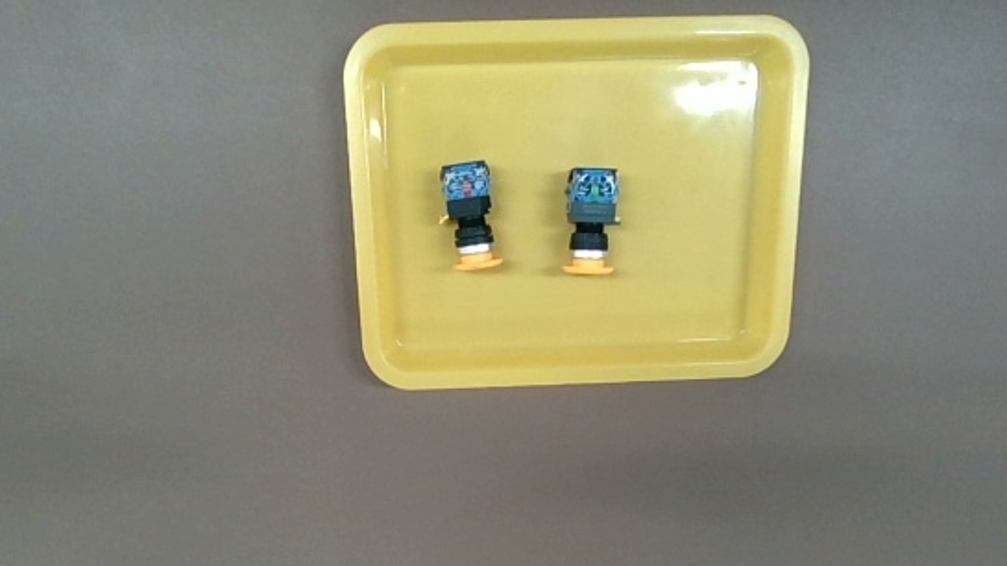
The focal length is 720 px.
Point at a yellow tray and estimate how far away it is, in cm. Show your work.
Position in the image: (690, 104)
Edge pixels: (353, 207), (796, 196)
Apparent size = √((796 − 353)² + (207 − 196)²) = 443 px
Physical size ≈ 33.3 cm
Depth = focal length × physical size ÷ apparent size = 720 × 33.3 ÷ 443 = 54.1 cm
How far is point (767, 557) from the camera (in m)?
0.633
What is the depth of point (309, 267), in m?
0.561
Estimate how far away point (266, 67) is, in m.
0.524
